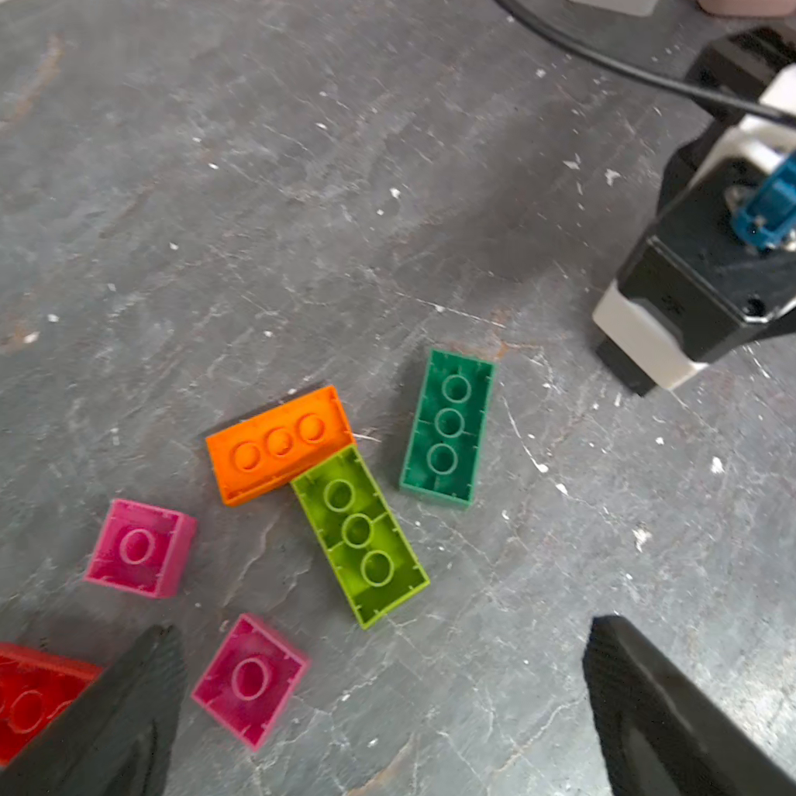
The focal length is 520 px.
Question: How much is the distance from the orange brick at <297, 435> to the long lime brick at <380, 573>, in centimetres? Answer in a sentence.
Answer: The orange brick at <297, 435> and the long lime brick at <380, 573> sit about 7.2cm from each other.

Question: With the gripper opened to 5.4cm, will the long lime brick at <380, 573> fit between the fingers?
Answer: yes

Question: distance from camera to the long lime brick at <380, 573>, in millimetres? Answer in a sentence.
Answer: The estimated depth of the long lime brick at <380, 573> from the camera is 215mm.

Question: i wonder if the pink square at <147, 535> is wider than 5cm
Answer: no

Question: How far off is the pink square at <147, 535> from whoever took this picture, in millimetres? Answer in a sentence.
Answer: In camera coordinates, the pink square at <147, 535> has a depth of 218mm.

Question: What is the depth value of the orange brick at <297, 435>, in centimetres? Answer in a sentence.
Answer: The orange brick at <297, 435> sits 24.8cm from the camera.

